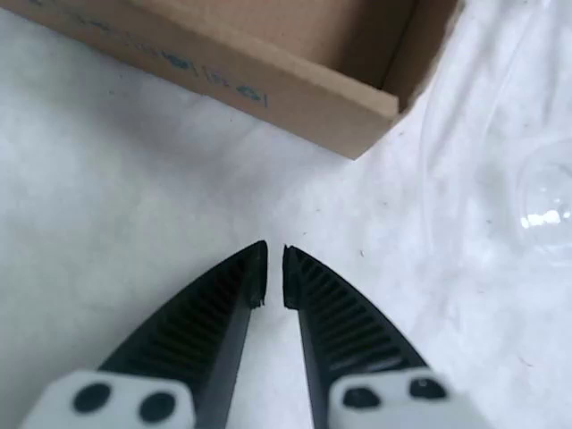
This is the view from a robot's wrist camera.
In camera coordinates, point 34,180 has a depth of one hundred forty-nine millimetres.
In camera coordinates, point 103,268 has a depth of one hundred forty-seven millimetres.
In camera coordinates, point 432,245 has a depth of one hundred forty-eight millimetres.
